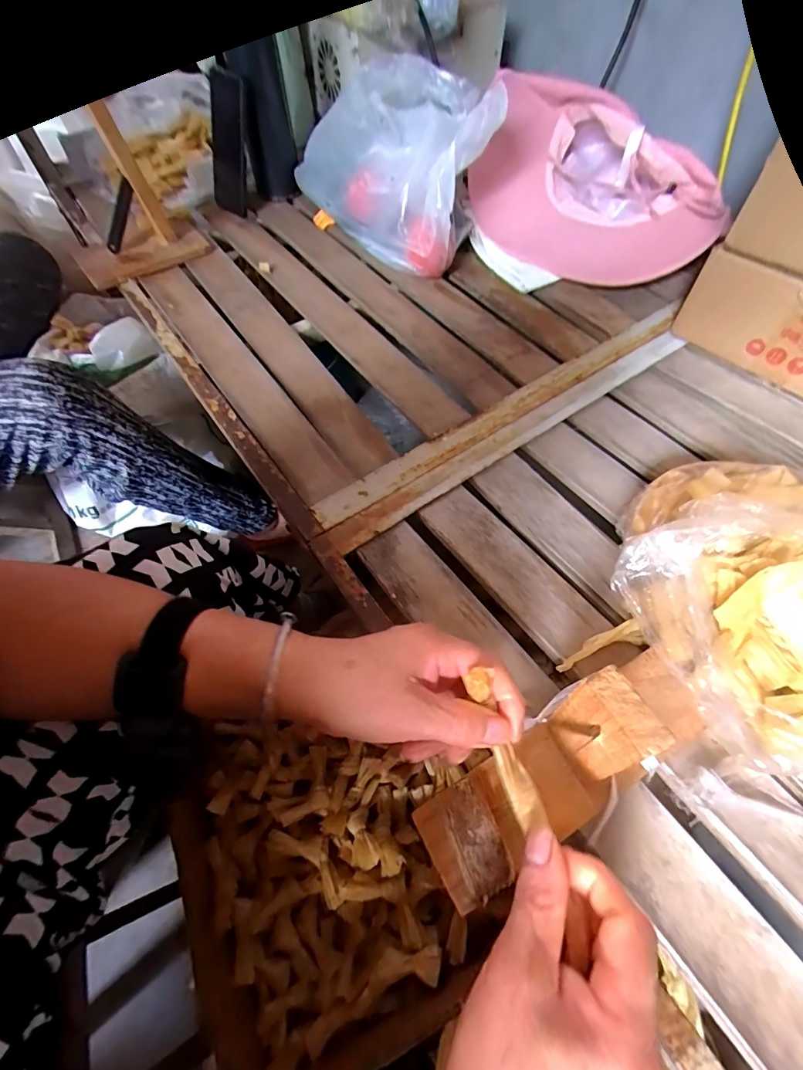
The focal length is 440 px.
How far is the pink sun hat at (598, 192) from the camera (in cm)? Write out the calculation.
Endpoints: (467, 187), (721, 188)
Actual size ≈ 37.4 cm
Size in pixels = √((721 − 467)² + (188 − 187)²) = 254 px
Depth = focal length × actual size ÷ size in pixels = 440 × 37.4 ÷ 254 = 64.8 cm
